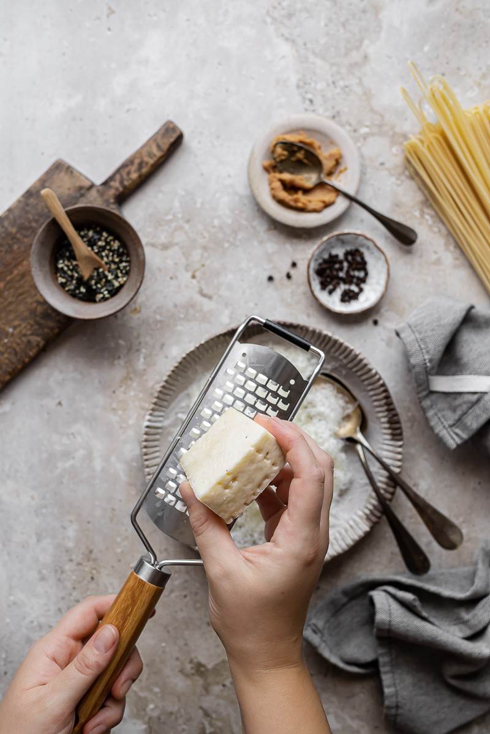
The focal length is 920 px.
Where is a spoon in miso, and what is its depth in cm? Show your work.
Pixel: (315, 175)
Opposite edges: (275, 144), (415, 240)
Size in pixels = sqrt((415 - 275)^2 + (240 - 144)^2) = 170 px
True size ≈ 15.9 cm
Depth = focal length * true size / size in pixels = 920 * 15.9 / 170 = 86.0 cm
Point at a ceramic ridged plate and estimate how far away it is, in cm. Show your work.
Pixel: (339, 362)
Opposite edges: (165, 379), (400, 461)
Size in pixels = sqrt((400 - 165)^2 + (461 - 379)^2) = 249 px
True size ≈ 22.8 cm
Depth = focal length * true size / size in pixels = 920 * 22.8 / 249 = 84.2 cm
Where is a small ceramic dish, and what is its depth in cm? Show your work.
Pixel: (326, 142)
Opposite edges: (267, 213), (339, 127)
Size in pixels = sqrt((339 - 267)^2 + (213 - 127)^2) = 112 px
True size ≈ 10.6 cm
Depth = focal length * true size / size in pixels = 920 * 10.6 / 112 = 87.1 cm
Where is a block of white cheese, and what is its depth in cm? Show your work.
Pixel: (232, 463)
Opposite edges: (207, 505), (257, 422)
Size in pixels = sqrt((257 - 207)^2 + (505 - 422)^2) = 97 px
True size ≈ 6.8 cm
Depth = focal length * true size / size in pixels = 920 * 6.8 / 97 = 64.5 cm
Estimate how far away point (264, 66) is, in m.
0.887
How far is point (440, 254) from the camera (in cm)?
88.1
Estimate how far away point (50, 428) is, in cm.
86.9
